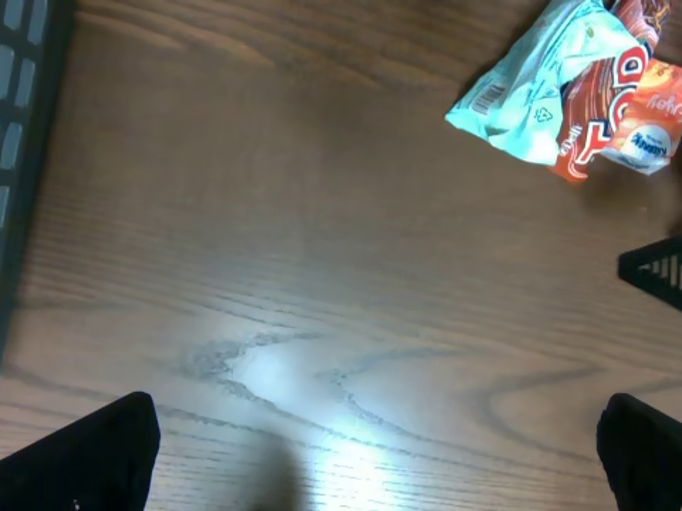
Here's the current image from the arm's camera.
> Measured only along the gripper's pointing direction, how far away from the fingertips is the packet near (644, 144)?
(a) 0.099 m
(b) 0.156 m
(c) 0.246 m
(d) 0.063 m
(c)
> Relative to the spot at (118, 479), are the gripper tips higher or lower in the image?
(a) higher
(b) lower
(a)
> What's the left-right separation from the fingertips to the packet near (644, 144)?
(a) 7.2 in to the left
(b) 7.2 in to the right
(b)
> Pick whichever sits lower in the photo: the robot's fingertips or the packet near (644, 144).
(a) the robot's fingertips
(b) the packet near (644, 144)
(a)
